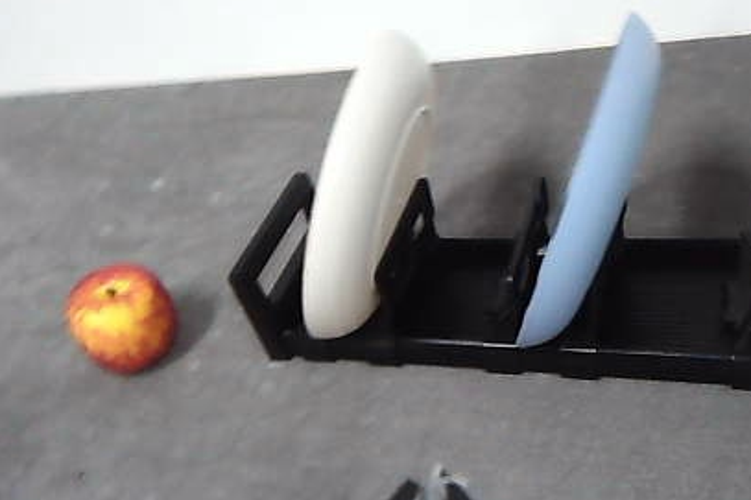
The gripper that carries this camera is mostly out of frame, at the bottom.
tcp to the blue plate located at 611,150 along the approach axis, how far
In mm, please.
around 278 mm
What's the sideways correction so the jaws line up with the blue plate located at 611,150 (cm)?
right by 8.1 cm
